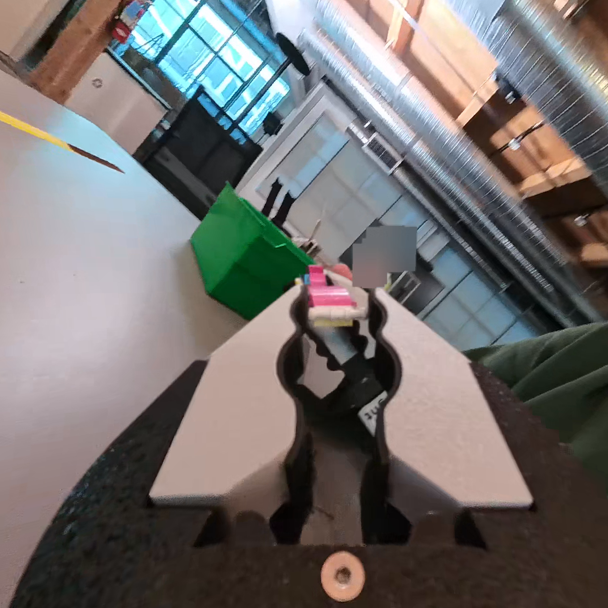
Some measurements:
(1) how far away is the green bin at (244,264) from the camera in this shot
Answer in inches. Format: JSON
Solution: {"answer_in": 16}
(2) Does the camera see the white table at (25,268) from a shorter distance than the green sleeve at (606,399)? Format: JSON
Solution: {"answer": true}
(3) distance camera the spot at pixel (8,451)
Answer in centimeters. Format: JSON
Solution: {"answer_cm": 13}
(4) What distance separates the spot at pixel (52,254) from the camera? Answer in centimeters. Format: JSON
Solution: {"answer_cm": 26}
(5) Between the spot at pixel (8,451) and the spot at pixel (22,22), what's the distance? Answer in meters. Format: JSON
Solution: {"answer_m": 5.54}
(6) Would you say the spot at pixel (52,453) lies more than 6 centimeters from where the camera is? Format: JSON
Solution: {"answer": true}
